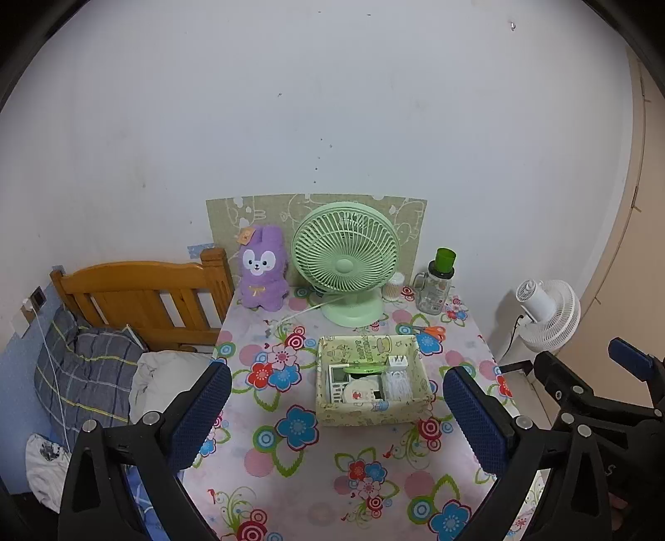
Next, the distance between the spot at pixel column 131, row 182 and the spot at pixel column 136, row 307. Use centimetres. approx 47.5 centimetres
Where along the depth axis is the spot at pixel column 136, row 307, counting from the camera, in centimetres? 75.0 centimetres or so.
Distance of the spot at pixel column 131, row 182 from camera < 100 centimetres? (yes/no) yes
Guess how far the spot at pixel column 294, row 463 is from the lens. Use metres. The depth is 0.379 metres.
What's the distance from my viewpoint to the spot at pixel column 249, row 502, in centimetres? Looks like 30.8 centimetres.
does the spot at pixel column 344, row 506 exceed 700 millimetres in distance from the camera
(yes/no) no
